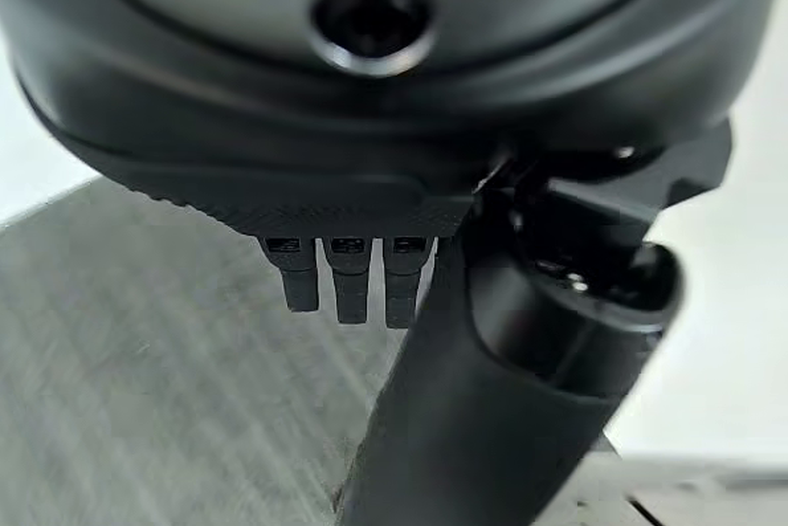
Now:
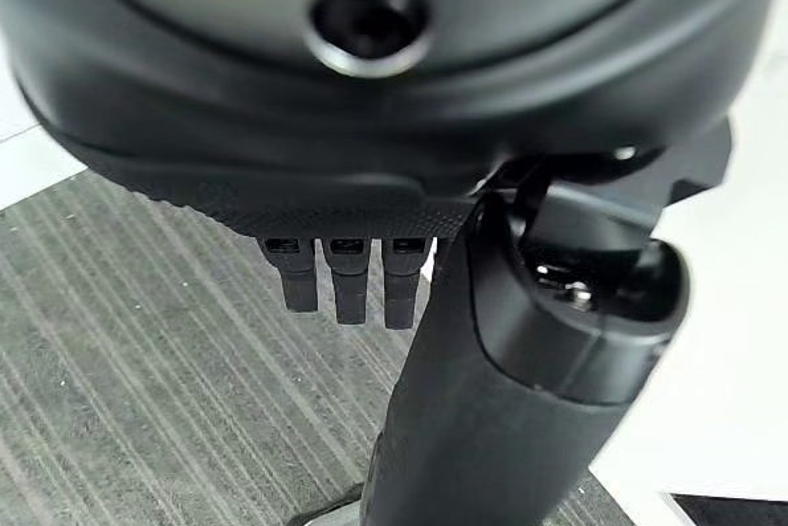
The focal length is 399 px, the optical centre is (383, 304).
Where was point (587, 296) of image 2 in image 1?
on the gripper
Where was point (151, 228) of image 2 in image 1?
hidden
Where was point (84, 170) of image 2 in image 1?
hidden
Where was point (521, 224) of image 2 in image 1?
on the gripper
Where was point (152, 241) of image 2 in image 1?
hidden
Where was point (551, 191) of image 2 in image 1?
on the gripper
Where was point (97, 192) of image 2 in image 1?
hidden
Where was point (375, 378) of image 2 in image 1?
hidden
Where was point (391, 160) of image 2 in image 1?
on the gripper
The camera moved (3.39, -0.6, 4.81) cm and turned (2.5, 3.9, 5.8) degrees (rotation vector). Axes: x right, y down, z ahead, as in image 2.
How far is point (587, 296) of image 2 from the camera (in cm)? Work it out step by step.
In image 1: it moves with the camera, so can't triangulate
Depth ~ 5.5 cm
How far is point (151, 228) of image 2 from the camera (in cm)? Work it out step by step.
In image 1: hidden, so can't triangulate
Depth ~ 56.0 cm
